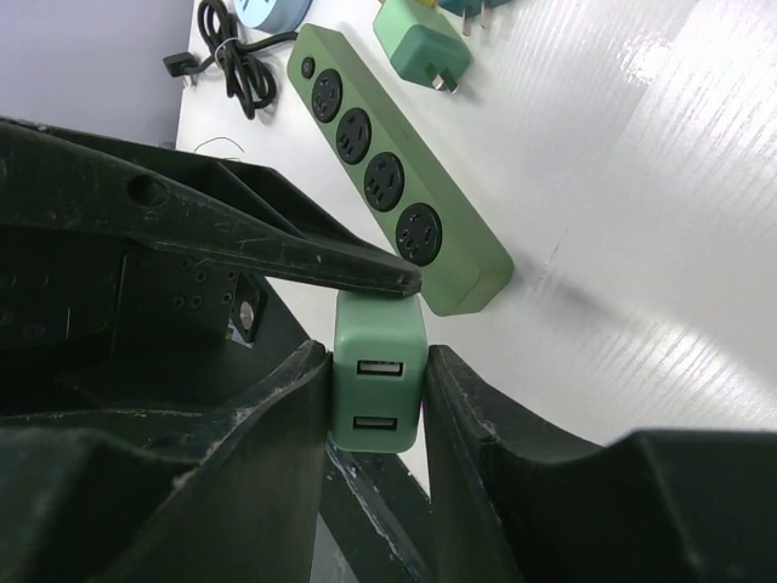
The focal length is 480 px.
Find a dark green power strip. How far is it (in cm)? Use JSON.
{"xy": [419, 207], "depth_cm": 27.2}
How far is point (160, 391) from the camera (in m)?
0.144
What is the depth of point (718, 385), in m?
0.192
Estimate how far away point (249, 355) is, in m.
0.187
